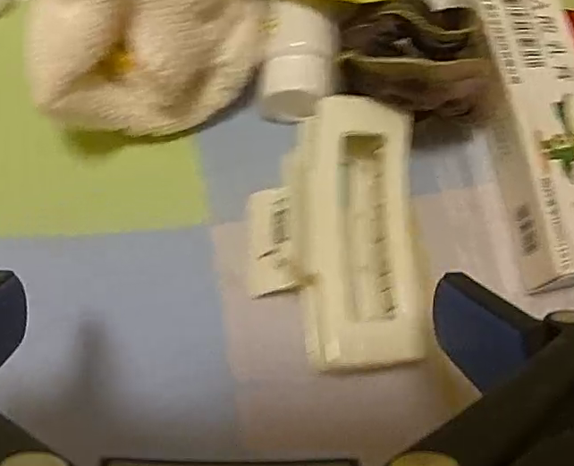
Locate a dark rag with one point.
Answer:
(414, 59)

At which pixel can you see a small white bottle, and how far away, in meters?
[293,63], 0.219 meters

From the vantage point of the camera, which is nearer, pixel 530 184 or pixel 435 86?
pixel 435 86

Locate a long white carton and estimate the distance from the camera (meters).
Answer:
(552, 131), 0.224 meters

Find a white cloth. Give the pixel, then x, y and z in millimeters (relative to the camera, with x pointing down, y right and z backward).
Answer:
[142, 50], at (-55, -44, -195)

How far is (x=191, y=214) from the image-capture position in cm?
22.6

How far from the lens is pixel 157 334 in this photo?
213mm

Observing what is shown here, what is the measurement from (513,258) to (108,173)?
0.488ft

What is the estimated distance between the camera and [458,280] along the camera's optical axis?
0.14 metres

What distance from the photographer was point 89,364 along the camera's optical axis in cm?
20.8

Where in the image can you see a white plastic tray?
[360, 229]

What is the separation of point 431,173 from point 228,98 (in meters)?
0.08

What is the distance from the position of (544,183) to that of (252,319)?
109mm

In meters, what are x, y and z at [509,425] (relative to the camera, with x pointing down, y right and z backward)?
(0.023, 0.026, -0.074)

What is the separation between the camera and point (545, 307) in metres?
0.23

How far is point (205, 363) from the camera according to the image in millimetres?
213

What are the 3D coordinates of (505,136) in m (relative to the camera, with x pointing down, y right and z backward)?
(-0.033, 0.080, -0.233)

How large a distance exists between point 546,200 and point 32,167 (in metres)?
0.18

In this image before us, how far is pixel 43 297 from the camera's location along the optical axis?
8.30 inches

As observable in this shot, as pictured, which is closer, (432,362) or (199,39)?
(199,39)

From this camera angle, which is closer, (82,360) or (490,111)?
(82,360)

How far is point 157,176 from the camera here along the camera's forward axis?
22.8 cm
